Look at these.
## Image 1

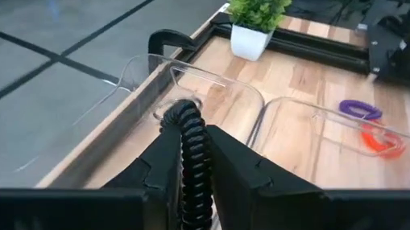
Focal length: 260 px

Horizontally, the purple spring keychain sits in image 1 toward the right.
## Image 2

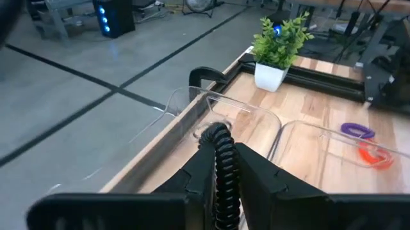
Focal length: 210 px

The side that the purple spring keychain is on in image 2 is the right.
